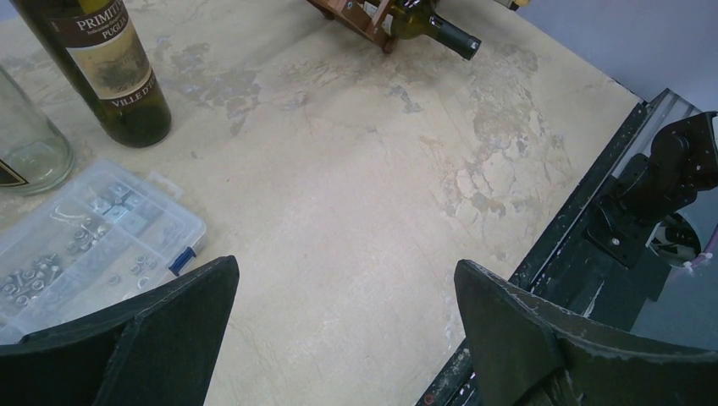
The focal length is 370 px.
- Left of the end effector or right of it, where's the bottle seen at x=83, y=29? Reply in plain English.
- Left, I think.
- Along the gripper's pointing direction, would the bottle seen at x=83, y=29 lie beyond a 50 centimetres advance?
- No.
